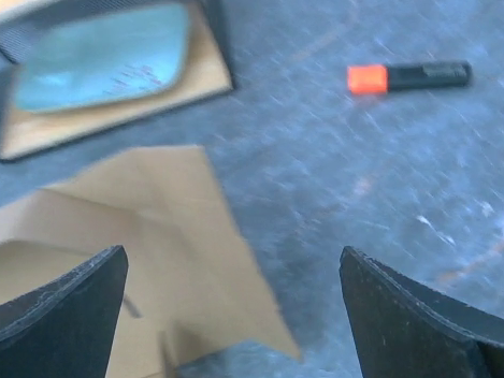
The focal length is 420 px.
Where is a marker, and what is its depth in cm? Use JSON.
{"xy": [436, 74], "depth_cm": 37.4}
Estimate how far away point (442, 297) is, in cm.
9.6
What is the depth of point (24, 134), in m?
0.49
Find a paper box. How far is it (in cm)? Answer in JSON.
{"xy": [200, 299], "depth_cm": 31.2}
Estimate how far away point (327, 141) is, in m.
0.39
